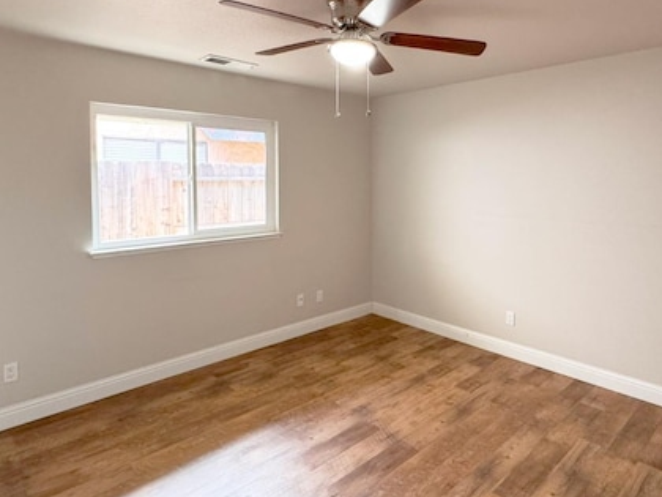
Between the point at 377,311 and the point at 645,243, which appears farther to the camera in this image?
the point at 377,311

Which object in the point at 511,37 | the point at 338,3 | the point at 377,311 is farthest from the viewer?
the point at 377,311

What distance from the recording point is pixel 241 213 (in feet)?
12.8

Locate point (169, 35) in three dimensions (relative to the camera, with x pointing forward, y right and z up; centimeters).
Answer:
(263, -97, 129)

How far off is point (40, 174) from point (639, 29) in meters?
3.68

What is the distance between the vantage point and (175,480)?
236 cm

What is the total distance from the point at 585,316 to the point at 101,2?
12.0 feet

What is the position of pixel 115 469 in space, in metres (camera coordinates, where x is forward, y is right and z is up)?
(2.45, -1.12, -1.15)

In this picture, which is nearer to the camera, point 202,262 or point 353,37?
point 353,37

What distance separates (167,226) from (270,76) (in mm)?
1486

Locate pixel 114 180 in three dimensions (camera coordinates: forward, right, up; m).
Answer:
(3.18, -1.52, 0.49)

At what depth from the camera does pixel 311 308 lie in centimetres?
441

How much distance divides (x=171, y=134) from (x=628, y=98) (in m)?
3.31

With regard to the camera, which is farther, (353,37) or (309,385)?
(309,385)

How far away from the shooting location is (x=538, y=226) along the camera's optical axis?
11.3 feet

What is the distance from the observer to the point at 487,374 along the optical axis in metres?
3.43

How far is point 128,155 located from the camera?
10.6ft

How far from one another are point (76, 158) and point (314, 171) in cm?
200

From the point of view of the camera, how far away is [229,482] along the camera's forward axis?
2331mm

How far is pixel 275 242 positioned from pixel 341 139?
1266 mm

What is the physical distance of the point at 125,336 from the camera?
130 inches

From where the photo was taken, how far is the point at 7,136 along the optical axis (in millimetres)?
2687

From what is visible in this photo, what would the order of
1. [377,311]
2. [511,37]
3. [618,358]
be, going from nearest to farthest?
1. [511,37]
2. [618,358]
3. [377,311]
